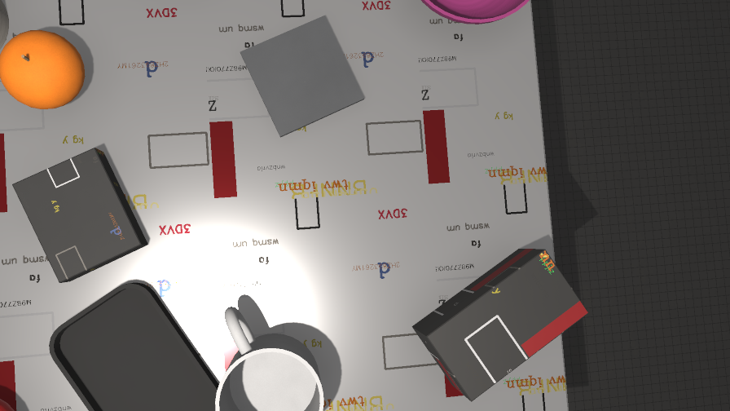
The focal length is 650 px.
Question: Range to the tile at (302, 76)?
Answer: The depth is 23.4 inches.

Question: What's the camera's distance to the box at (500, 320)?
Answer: 21.2 inches, roughly.

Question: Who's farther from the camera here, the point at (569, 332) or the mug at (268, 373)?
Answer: That would be the point at (569, 332).

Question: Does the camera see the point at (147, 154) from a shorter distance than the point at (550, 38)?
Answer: Yes.

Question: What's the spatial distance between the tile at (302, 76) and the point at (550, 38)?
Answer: Roughly 43.1 inches in a straight line.

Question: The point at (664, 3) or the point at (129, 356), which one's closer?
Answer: It's the point at (129, 356).

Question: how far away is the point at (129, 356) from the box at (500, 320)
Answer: About 12.6 inches.

